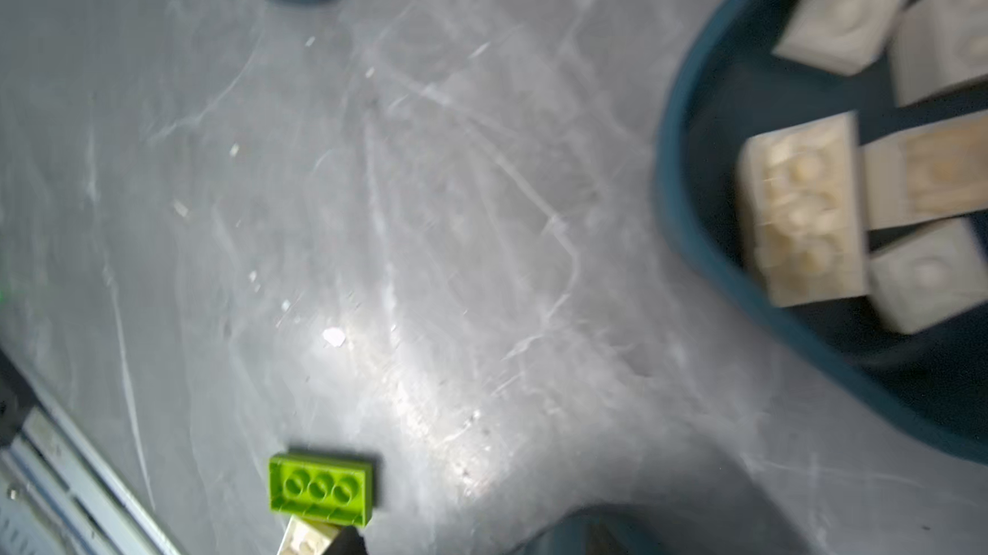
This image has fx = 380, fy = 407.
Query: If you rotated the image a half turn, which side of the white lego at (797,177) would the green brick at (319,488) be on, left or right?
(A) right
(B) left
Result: (A)
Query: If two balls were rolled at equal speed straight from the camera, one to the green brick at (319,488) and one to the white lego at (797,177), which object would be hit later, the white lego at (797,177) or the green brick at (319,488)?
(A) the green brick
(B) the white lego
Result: (A)
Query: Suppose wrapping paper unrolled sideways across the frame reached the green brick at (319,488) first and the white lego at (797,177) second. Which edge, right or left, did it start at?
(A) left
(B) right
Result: (A)
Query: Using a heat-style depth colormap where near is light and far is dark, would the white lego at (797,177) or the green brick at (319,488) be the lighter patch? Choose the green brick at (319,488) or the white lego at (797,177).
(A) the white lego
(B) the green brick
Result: (A)
